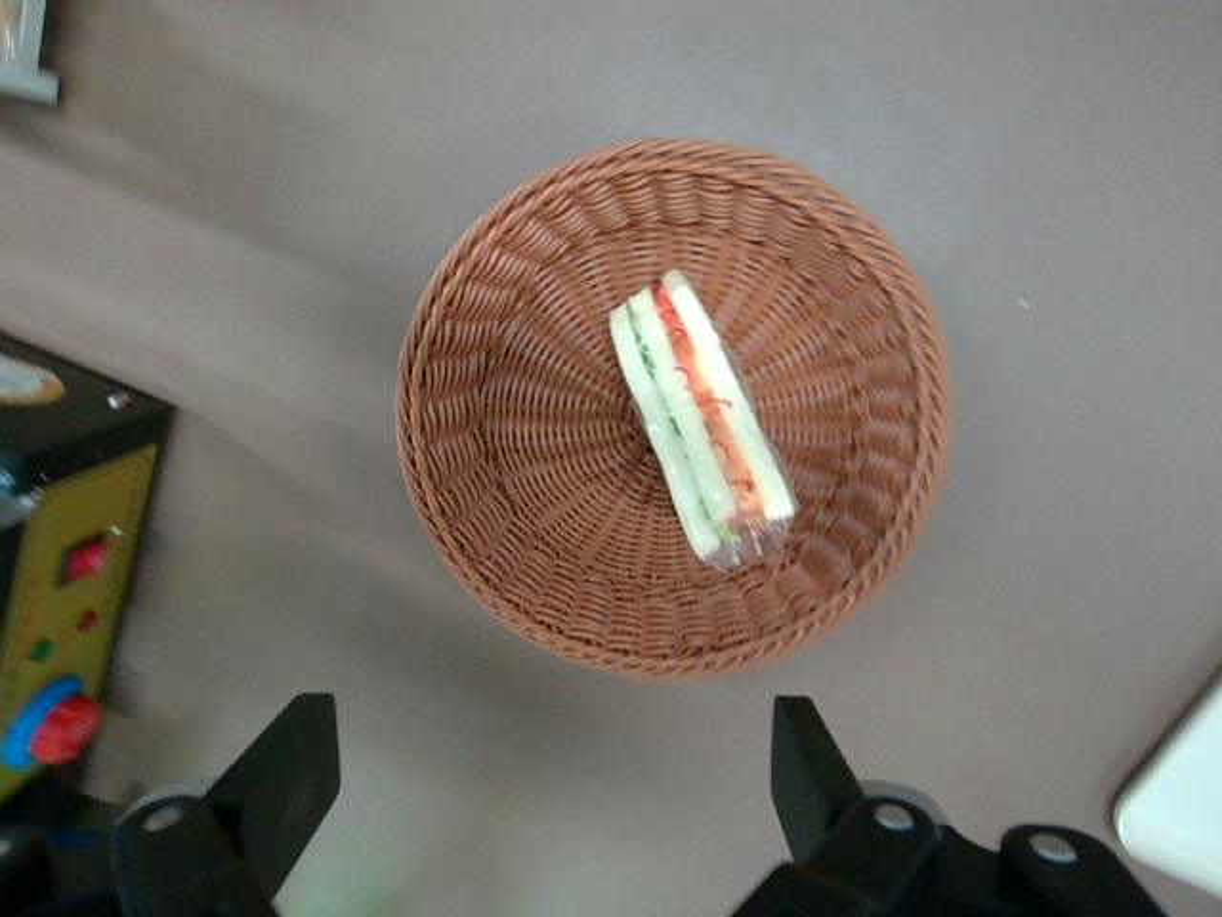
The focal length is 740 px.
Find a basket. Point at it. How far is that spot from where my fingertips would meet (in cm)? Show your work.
Where the fingertips would meet: pixel (561, 705), depth ≈ 16.3 cm
Basket: pixel (499, 480), depth ≈ 45.6 cm
Forward = object depth - fingertip depth = 45.6 - 16.3 = 29.3 cm
Right of the fingertips ≈ -6.0 cm
Down from the fingertips ≈ -4.5 cm
Total distance = √(forward² + right² + down²) = √(29.3² + (-6.0)² + (-4.5)²) = 30.2 cm
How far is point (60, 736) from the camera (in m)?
0.447
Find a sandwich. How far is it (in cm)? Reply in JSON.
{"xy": [701, 426], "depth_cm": 35.0}
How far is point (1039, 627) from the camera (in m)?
0.473
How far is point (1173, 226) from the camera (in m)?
0.399
